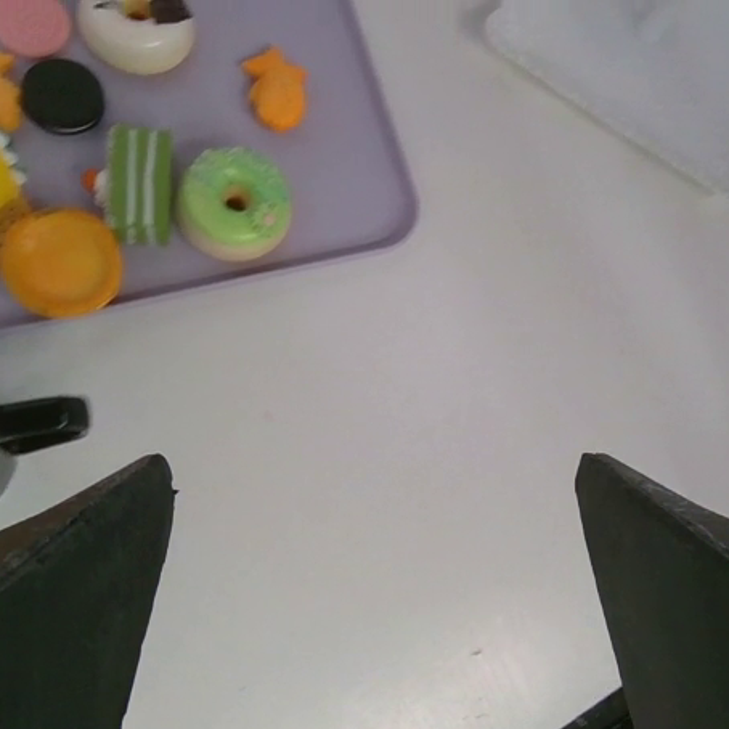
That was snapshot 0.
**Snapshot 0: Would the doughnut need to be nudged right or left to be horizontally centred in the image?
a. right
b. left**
a. right

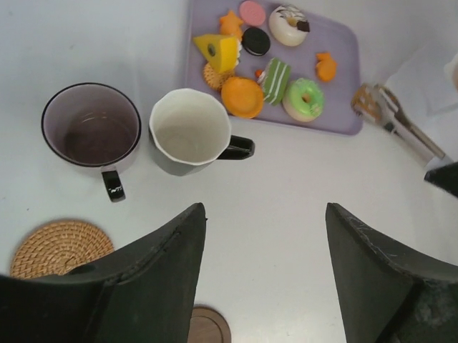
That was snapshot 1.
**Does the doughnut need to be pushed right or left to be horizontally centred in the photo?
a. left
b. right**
a. left

